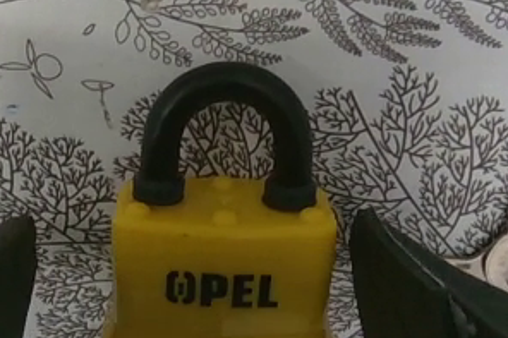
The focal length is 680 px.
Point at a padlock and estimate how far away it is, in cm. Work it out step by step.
Pixel: (223, 261)
Opposite edges: (112, 227), (336, 234)
Size in pixels = √((336 − 112)² + (234 − 227)²) = 224 px
Actual size ≈ 4.3 cm
Distance from the camera = focal length × actual size / size in pixels = 680 × 4.3 / 224 = 13.1 cm
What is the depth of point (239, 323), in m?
0.132
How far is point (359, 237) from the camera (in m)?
0.146
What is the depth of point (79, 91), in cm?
14.3
